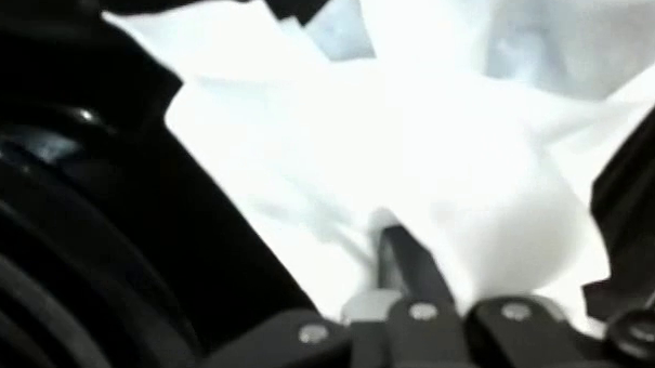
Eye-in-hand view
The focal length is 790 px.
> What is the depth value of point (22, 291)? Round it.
18 cm.
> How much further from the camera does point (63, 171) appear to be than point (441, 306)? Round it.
5 cm.
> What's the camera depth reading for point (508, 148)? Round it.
14 cm.
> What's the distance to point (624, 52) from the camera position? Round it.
14 cm.
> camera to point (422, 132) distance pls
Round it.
15 cm.
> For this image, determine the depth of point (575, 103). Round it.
14 cm.
